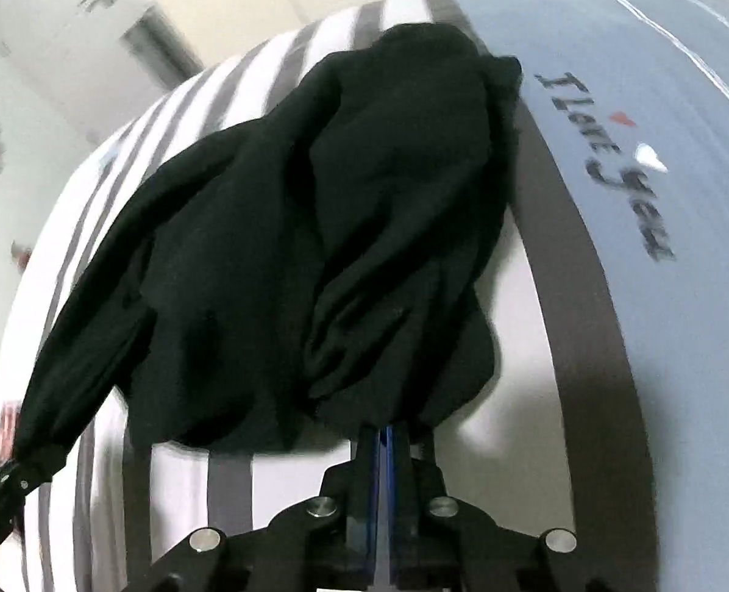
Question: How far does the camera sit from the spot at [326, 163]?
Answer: 17.1 centimetres

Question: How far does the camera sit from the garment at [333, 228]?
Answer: 16.3 centimetres

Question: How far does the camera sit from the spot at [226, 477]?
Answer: 18.0 centimetres

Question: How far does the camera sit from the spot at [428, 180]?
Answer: 16.3 centimetres

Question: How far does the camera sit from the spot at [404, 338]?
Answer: 14.4 centimetres

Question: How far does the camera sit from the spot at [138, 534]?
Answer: 18.7 centimetres

